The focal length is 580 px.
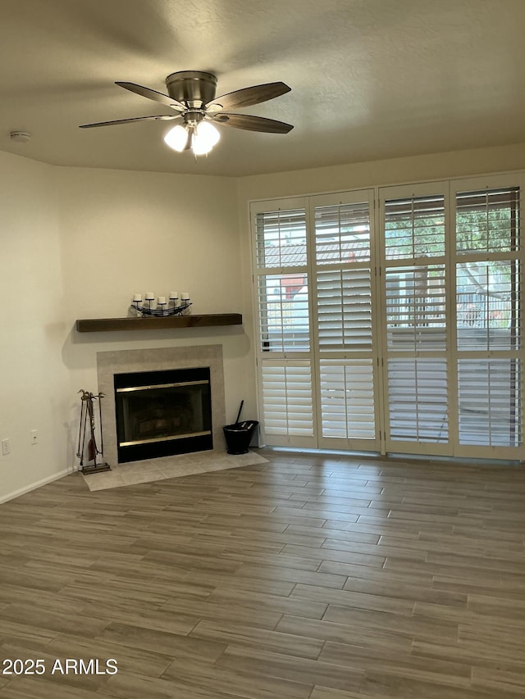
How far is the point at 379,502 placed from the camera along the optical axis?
159 inches

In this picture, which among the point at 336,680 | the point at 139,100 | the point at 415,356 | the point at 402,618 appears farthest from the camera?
the point at 415,356

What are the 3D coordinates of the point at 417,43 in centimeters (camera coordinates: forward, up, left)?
(273, 144, -73)

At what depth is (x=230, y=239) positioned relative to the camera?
5.54 meters

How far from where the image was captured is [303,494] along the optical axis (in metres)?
4.27

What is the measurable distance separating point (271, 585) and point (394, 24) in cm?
270

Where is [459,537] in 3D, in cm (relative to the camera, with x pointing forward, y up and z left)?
(342, -111, -116)

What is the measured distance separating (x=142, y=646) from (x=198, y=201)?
3942mm

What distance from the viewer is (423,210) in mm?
4895

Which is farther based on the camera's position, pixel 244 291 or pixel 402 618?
pixel 244 291

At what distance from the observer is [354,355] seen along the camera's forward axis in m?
5.20

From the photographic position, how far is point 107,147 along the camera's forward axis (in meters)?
4.31

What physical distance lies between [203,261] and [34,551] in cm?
296

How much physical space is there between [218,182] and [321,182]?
38.4 inches

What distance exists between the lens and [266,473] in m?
4.83

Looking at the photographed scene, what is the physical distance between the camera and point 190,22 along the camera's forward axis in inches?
97.0

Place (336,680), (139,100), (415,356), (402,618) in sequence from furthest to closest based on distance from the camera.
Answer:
(415,356) > (139,100) > (402,618) > (336,680)

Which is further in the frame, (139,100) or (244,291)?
(244,291)

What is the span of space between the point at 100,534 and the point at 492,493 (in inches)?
107

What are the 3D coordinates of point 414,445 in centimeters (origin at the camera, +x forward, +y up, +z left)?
(509, -84, -133)

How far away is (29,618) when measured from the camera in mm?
2721

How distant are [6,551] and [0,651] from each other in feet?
3.62

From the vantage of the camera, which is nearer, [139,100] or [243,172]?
[139,100]
